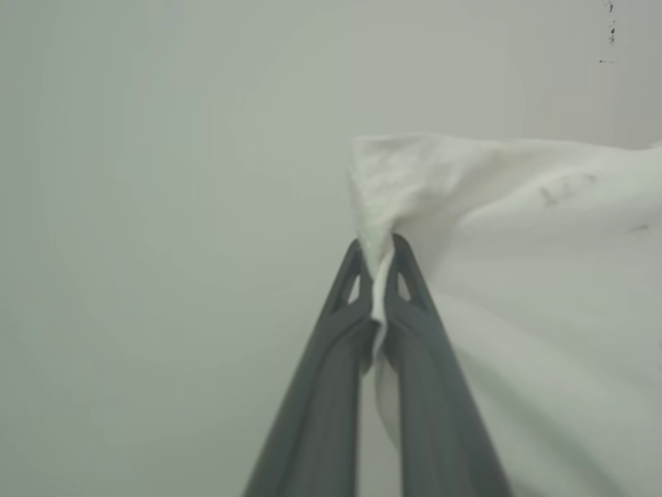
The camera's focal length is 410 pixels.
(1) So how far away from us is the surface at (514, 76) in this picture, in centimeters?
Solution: 34.9 centimeters
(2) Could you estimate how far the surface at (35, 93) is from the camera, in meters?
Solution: 0.369 meters
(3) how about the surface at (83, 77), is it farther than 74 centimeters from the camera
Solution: No
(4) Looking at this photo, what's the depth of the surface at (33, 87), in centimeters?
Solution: 36.7 centimeters
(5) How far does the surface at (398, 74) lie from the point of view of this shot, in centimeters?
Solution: 35.9 centimeters
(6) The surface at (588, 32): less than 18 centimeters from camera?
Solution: No
